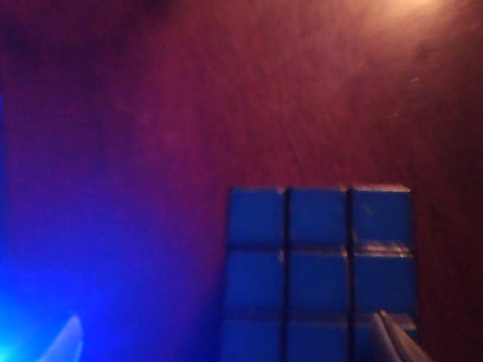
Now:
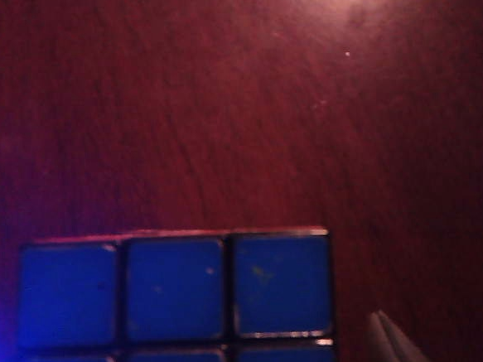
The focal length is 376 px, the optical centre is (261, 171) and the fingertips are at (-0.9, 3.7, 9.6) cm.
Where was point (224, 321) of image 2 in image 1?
[347, 236]
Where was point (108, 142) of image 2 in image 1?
[238, 139]
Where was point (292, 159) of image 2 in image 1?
[370, 155]
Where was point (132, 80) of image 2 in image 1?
[255, 96]
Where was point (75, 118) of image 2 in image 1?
[216, 120]
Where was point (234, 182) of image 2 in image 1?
[327, 169]
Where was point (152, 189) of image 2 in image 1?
[269, 172]
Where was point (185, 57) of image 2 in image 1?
[293, 80]
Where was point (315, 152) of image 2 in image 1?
[388, 151]
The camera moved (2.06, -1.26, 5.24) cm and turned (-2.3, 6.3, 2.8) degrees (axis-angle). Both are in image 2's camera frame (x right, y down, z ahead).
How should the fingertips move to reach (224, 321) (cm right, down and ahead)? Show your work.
Match in image 1: (347, 236)
Lens distortion: small
Corrected for the turn = (347, 236) rotated by (2.3, -6.3, -2.8) degrees = (307, 216)
Parallax in y = 216 - 321 = -105 px
Pixels from centre = 216 - 171 = 45 px
Depth = (focal length * move down - pixels from centre * move ahead) / parallax = (376 * (-1.26) - 45 * 5.24) / (-105) = (-473.76 - 235.8) / (-105) = -709.56 / (-105) = 6.8 cm
Right of the camera = (x - centre x) * depth / focal length = (224 - 261) * 6.8 / 376 = -0.7 cm
Down from the camera = (y - centre y) * depth / focal length = (321 - 171) * 6.8 / 376 = 2.7 cm
Offset = (right, down, depth) - fingertips = (-0.7, 2.7, 6.8) - (-0.9, 3.7, 9.6) = (0.2, -1.0, -2.8) cm
If I closed now, would that point be between the fingertips? no
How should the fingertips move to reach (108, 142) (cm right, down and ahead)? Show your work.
Match in image 1: (238, 139)
Lens distortion: small
Corrected for the turn = (238, 139) rotated by (2.3, -6.3, -2.8) degrees = (194, 125)
Parallax in x = 194 - 108 = 86 px
Pixels from centre = 194 - 261 = -67 px
Depth = (focal length * move right - pixels from centre * move ahead) / parallax = (376 * 2.06 - (-67) * 5.24) / 86 = (774.56 - (-351.08)) / 86 = 1125.64 / 86 = 13.1 cm
Right of the camera = (x - centre x) * depth / focal length = (108 - 261) * 13.1 / 376 = -5.3 cm
Down from the camera = (y - centre y) * depth / focal length = (142 - 171) * 13.1 / 376 = -1.0 cm
Offset = (right, down, depth) - fingertips = (-5.3, -1.0, 13.1) - (-0.9, 3.7, 9.6) = (-4.4, -4.7, 3.5) cm
If I closed now, would that point be between the fingertips? no
